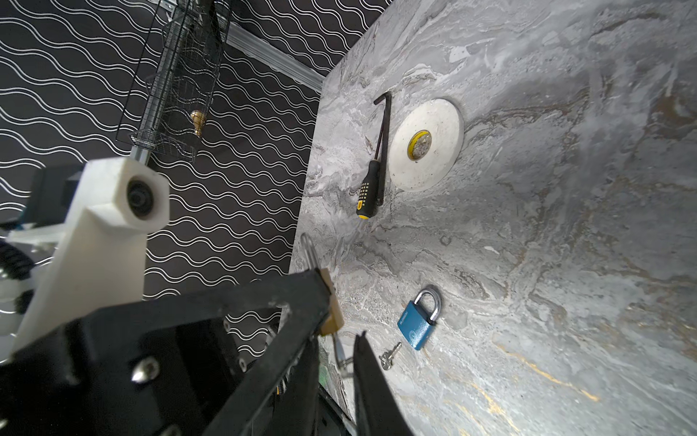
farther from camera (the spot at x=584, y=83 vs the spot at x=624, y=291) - the spot at x=584, y=83
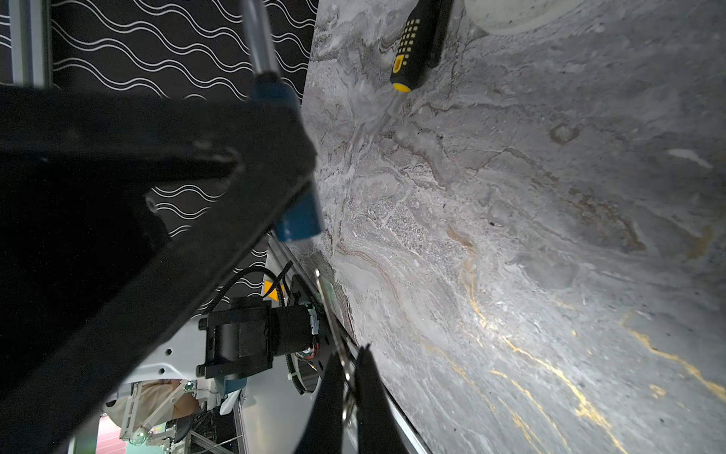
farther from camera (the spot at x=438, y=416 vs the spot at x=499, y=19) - the spot at x=438, y=416
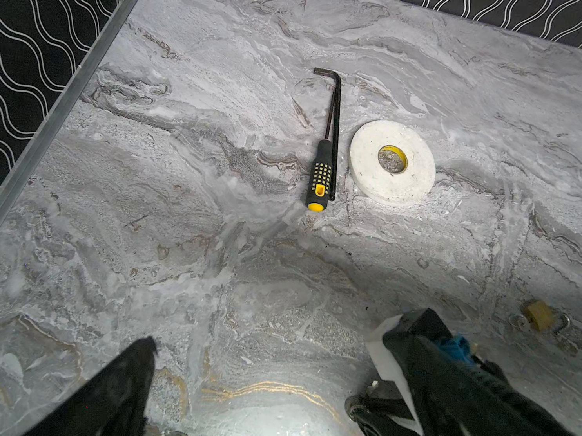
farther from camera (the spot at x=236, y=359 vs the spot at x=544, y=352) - the spot at x=544, y=352
